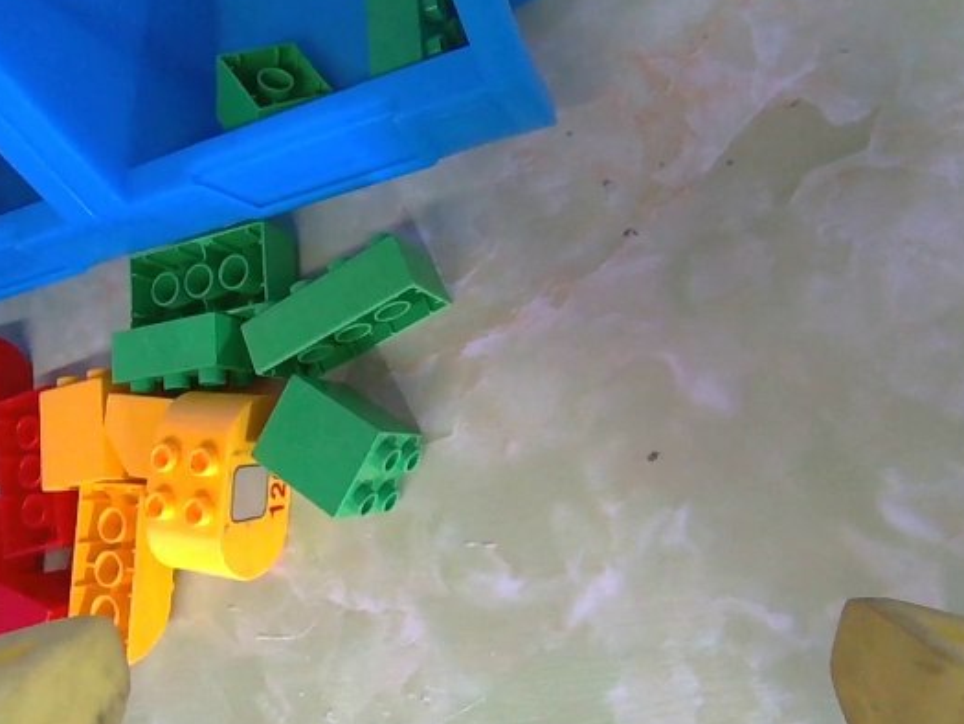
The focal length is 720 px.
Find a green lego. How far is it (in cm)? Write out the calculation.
Location: (331, 443)
Edges: (274, 410), (397, 488)
Span in pixels = √((397 - 274)² + (488 - 410)²) = 146 px
Actual span ≈ 4.9 cm
Distance from the camera = focal length · actual span / span in pixels = 720 · 4.9 / 146 = 24.2 cm
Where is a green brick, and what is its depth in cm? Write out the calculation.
Location: (195, 351)
Edges: (178, 321), (184, 389)
Span in pixels = √((184 - 178)² + (389 - 321)²) = 68 px
Actual span ≈ 2.4 cm
Distance from the camera = focal length · actual span / span in pixels = 720 · 2.4 / 68 = 25.4 cm
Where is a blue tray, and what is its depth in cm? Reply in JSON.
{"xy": [74, 35], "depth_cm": 22.2}
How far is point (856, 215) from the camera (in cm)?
20.8
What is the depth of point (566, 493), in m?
0.229
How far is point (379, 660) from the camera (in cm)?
24.4
